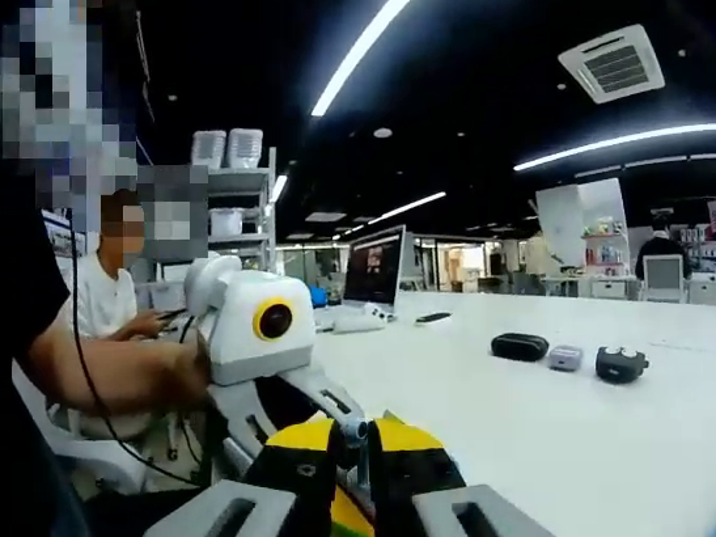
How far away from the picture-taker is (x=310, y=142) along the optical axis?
329.1cm

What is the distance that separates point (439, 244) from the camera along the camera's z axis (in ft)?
17.867

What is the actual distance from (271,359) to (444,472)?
12.8cm

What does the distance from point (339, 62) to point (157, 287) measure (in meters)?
2.282

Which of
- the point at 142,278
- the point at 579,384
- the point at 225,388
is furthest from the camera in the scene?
the point at 142,278

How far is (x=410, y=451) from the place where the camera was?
7.5cm

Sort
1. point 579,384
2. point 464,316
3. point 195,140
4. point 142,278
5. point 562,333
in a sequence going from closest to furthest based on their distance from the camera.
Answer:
point 579,384
point 562,333
point 464,316
point 195,140
point 142,278

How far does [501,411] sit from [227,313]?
0.237 m

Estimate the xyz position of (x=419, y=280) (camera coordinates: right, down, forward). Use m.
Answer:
(1.228, 0.242, 5.440)

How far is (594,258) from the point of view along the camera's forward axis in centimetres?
262.0

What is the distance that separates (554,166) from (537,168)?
32.8 cm

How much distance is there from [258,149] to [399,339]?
2327 mm

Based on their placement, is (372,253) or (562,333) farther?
(372,253)

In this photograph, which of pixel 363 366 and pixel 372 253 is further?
pixel 372 253

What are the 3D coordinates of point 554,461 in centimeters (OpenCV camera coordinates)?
(13.3, 12.6, 11.5)

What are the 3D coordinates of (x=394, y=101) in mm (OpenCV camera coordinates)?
(382, -1771, 2520)

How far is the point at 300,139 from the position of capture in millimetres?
3199

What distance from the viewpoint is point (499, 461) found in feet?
0.442

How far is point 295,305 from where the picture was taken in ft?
0.549

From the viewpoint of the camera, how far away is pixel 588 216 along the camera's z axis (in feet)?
9.419

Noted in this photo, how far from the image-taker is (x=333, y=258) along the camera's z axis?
5854 mm

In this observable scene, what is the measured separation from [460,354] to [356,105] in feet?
9.525

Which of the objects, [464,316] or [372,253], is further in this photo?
[372,253]
